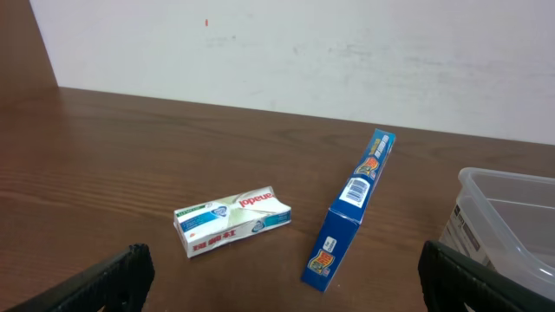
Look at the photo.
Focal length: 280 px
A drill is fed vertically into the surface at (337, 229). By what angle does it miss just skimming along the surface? about 1°
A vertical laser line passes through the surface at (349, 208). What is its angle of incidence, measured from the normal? about 10°
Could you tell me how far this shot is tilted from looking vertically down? about 58°
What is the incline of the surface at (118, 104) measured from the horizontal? about 0°
